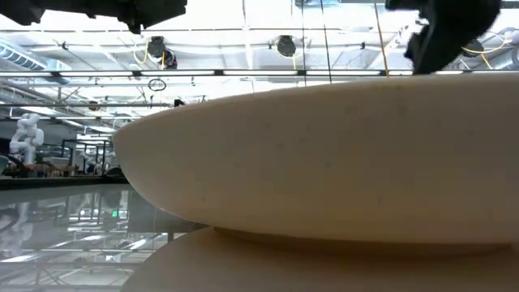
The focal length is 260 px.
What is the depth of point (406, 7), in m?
0.33
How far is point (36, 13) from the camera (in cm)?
36.7
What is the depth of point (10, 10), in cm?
37.6
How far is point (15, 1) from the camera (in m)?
0.35
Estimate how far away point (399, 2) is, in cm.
32.1
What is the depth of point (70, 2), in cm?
37.0
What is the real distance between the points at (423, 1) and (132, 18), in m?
0.42
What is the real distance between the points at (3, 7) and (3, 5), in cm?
0.5
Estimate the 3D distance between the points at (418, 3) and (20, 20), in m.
0.56
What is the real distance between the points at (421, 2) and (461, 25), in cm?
7.4
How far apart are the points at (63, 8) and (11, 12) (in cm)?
7.5
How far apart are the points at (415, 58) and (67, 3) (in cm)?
46.4
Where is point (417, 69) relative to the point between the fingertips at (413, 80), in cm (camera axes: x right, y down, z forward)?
-0.5, -0.8, -1.5
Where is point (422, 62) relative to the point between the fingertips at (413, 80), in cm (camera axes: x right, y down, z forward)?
-0.2, -1.5, -1.7
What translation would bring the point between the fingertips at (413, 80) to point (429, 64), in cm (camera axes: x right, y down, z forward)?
0.4, -1.2, -1.9
